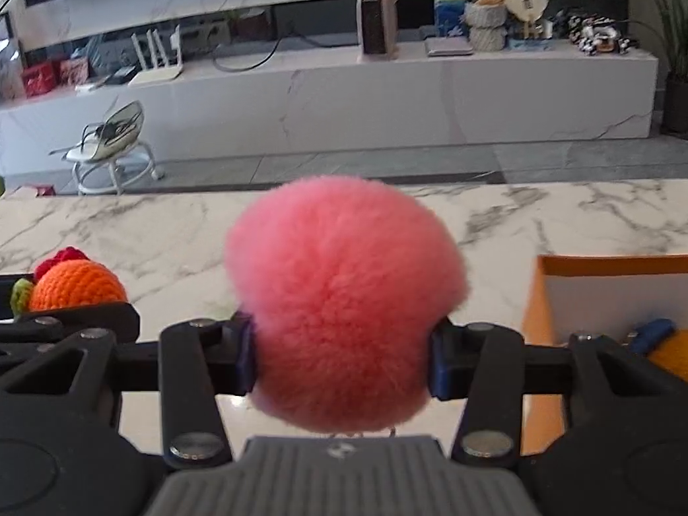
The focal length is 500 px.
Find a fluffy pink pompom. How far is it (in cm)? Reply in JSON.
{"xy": [345, 301], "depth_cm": 10.3}
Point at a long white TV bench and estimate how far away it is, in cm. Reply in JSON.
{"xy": [286, 97], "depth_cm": 161.4}
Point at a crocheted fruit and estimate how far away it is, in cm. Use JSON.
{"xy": [78, 285], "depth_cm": 14.7}
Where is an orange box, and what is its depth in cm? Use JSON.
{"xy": [682, 268], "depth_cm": 28.9}
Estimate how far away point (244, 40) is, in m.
1.798
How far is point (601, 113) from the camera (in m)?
1.544
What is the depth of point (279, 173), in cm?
160.7
